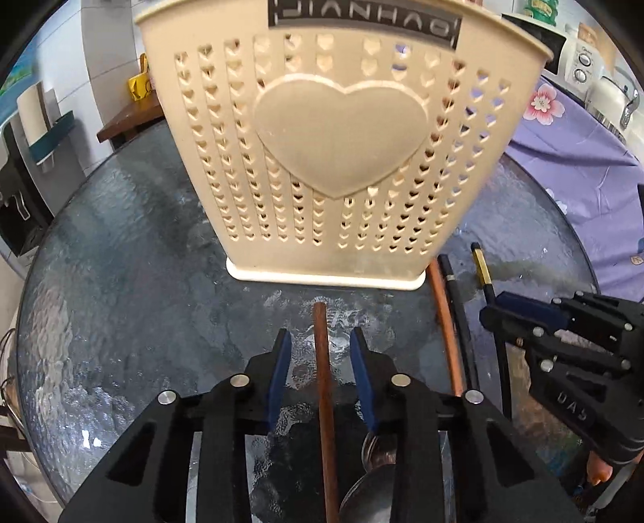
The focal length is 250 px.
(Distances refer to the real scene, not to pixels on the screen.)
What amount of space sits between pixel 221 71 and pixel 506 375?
8.47 inches

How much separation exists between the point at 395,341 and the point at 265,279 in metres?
0.088

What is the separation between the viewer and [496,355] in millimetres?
130

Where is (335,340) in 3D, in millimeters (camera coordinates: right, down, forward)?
(8, 40, 137)

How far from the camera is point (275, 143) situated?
76 mm

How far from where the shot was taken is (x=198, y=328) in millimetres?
136

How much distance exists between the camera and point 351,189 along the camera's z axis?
0.303 feet

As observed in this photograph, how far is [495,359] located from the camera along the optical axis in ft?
0.423

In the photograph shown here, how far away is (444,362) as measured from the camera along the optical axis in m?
0.130

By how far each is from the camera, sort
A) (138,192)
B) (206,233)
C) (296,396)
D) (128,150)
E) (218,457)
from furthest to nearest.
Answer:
1. (128,150)
2. (138,192)
3. (206,233)
4. (296,396)
5. (218,457)

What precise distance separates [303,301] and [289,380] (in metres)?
0.049

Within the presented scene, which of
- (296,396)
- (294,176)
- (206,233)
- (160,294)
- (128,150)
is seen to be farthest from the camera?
(128,150)

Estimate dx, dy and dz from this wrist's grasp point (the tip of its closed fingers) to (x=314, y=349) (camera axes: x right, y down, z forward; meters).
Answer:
(-0.003, 0.009, 0.003)

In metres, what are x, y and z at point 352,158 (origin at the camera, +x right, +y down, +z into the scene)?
(0.011, -0.039, 0.080)

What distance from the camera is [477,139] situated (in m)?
0.066

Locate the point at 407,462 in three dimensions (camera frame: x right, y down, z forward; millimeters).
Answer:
(21, 47, 44)

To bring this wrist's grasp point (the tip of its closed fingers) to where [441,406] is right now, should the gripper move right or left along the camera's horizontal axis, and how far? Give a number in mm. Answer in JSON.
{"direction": "right", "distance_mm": 39}

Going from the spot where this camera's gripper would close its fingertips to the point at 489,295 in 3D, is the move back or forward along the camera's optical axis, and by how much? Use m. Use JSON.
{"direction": "forward", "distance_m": 0.020}

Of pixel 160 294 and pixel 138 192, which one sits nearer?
pixel 160 294

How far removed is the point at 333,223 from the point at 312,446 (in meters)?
0.112

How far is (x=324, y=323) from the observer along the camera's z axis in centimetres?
13.9

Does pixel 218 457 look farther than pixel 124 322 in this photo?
No

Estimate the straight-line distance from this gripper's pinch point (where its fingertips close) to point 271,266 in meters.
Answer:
0.050

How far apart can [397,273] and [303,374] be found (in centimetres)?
8.1

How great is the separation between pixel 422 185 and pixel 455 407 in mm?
83

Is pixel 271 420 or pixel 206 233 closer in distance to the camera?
pixel 271 420

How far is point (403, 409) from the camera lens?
65 millimetres
